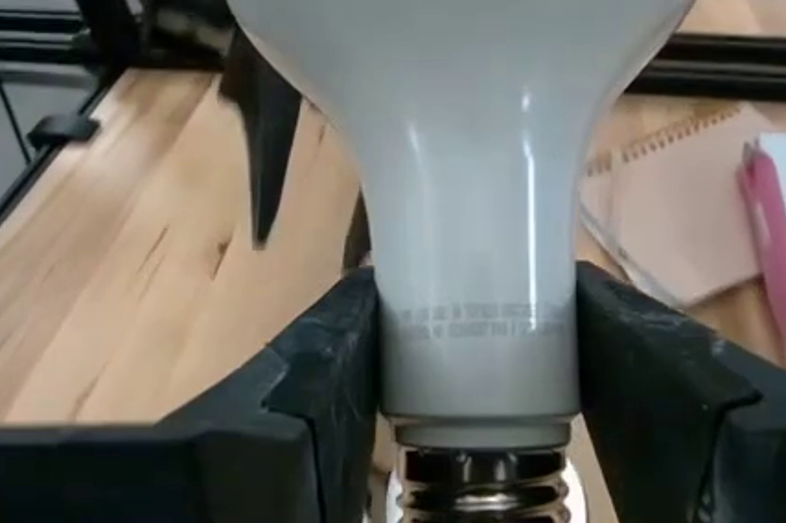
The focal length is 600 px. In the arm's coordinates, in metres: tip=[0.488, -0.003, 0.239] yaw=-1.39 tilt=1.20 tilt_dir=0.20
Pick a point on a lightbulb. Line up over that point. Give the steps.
Lightbulb: at (464, 89)
Spot straight below the gripper: (472, 302)
Gap right in the picture ≈ -0.002 m
Gap up in the picture ≈ 0.008 m
Picture right, in the arm's axes = (cos(yaw), sin(yaw)) = (cos(-1.39), sin(-1.39)) = (0.180, -0.984)
Picture up, in the arm's axes = (-sin(yaw), cos(yaw)) = (0.984, 0.180)
Move = gap right × picture right + gap up × picture up = -0.002 × (0.180, -0.984) + 0.008 × (0.984, 0.180) = (0.008, 0.003) m
New position = tip + move = (0.488, -0.003) + (0.008, 0.003) = (0.496, 0.000) m
Length of the move = √(0.008² + 0.003²) = 0.009 m
Lined up to begin with (within 0.02 m)? 0.009 < 0.02, so yes
